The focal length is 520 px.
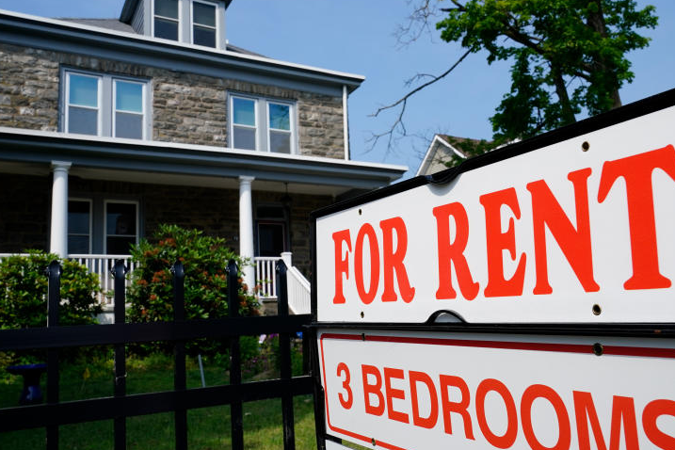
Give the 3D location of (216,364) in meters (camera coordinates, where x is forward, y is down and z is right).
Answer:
(9.06, 2.40, -2.07)

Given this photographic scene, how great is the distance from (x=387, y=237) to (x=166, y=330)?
0.92 metres

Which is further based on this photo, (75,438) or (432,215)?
(75,438)

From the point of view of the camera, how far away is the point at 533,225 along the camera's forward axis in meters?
1.14

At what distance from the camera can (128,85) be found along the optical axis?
551 inches

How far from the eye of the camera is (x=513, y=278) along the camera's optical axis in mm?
1171

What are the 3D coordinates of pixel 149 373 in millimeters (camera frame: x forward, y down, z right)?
(8569, 2389, -3006)

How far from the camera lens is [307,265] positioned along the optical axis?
1586 centimetres

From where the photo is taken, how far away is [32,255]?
946 cm

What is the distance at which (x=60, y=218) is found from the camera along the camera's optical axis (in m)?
10.9

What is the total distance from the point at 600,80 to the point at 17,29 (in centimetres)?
1297

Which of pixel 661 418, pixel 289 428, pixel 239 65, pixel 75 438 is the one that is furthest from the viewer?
pixel 239 65

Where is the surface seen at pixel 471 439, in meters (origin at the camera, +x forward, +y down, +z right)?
(1.29, 0.55, 0.34)

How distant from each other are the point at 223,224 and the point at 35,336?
42.9 feet

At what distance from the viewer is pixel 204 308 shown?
31.2 ft

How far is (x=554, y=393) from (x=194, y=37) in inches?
644

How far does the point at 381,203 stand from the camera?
1.65 m

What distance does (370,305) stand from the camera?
5.36 feet

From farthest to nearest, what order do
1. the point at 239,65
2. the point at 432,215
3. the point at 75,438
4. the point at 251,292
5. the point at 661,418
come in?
1. the point at 239,65
2. the point at 251,292
3. the point at 75,438
4. the point at 432,215
5. the point at 661,418

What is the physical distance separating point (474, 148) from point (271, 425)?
9325mm

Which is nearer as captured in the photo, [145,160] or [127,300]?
[127,300]

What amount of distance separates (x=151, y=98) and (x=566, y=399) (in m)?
14.6

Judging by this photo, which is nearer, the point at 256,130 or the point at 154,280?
the point at 154,280
